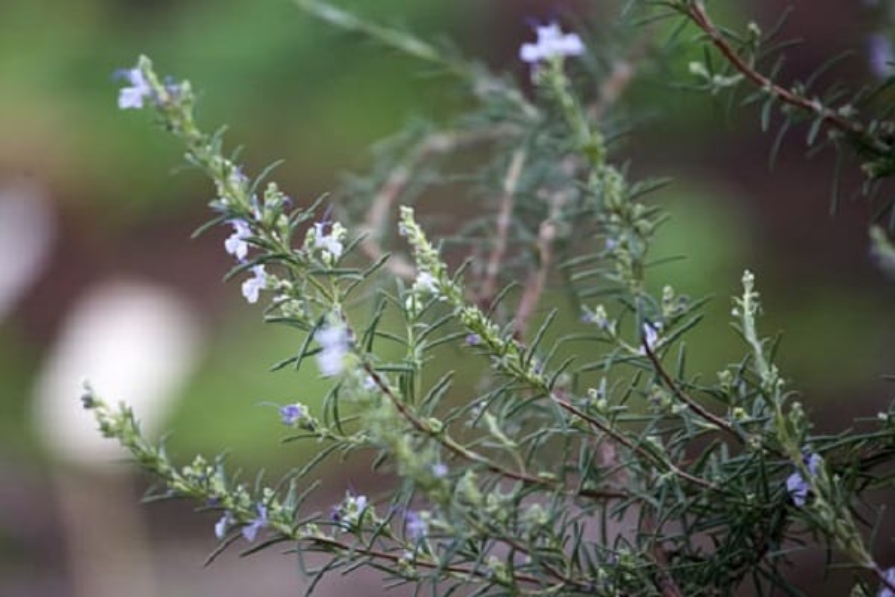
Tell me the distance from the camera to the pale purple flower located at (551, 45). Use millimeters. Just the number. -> 565
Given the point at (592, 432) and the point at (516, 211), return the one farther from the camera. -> point at (516, 211)
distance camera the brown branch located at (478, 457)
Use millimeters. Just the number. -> 580
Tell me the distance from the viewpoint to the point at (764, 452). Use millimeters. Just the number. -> 588
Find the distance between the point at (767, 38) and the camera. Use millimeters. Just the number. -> 653
